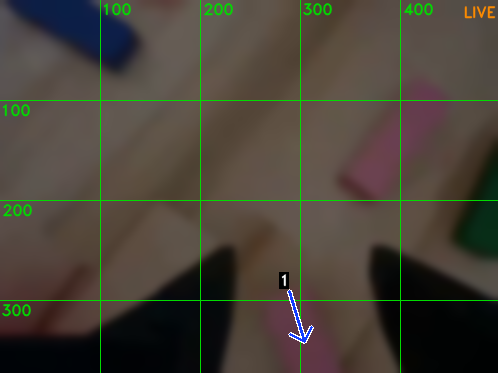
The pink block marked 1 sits 105 mm from the gripper's fingertips.
